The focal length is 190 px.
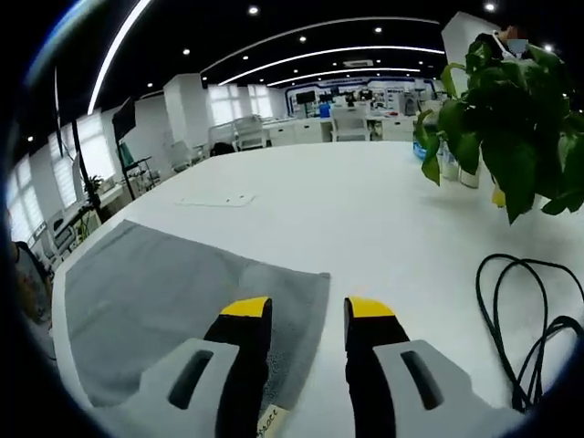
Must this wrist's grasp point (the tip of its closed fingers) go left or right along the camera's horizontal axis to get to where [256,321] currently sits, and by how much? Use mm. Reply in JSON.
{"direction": "left", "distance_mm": 32}

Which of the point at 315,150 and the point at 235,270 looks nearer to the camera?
the point at 235,270

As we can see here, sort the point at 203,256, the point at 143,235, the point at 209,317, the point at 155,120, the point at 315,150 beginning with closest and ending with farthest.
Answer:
the point at 209,317, the point at 203,256, the point at 143,235, the point at 315,150, the point at 155,120

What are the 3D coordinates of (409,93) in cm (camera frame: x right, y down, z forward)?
(181.0, -201.7, 241.2)

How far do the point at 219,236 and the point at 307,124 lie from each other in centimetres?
258.7

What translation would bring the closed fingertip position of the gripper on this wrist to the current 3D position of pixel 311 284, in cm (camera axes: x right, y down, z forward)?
(-0.1, 2.2, 7.2)

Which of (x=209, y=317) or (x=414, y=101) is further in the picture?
(x=414, y=101)

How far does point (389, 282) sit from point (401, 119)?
2.519 metres

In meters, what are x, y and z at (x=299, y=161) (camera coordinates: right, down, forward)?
(-0.006, -0.170, 0.624)

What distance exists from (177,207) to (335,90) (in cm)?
650.6

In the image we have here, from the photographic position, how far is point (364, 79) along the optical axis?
4957mm

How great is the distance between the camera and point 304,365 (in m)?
0.121

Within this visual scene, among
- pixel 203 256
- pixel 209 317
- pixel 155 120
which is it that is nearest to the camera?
pixel 209 317

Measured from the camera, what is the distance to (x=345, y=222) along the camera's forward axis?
289mm

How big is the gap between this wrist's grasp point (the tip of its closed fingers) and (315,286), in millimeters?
72

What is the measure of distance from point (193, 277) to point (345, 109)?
105.95 inches

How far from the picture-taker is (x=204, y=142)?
3.988 metres

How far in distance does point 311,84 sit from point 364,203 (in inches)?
265.16

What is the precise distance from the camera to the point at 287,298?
0.610ft

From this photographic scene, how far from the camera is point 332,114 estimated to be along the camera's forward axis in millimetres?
2419

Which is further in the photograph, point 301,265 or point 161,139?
point 161,139

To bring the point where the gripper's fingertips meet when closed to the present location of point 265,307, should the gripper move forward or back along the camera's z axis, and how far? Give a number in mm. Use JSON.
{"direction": "back", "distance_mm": 35}

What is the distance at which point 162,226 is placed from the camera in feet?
1.239

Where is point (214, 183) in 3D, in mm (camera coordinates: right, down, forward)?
(-283, -96, 581)

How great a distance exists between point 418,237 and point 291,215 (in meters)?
0.206

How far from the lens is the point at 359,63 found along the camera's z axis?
461.5 cm

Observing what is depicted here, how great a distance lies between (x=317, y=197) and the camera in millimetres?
378
